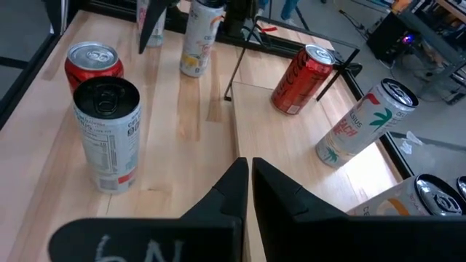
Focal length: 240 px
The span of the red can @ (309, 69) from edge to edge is 6.0 cm.
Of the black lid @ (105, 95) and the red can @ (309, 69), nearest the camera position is the black lid.
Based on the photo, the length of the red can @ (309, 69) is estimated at 12.6 cm.
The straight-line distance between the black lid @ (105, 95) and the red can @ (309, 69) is 29.2 cm.
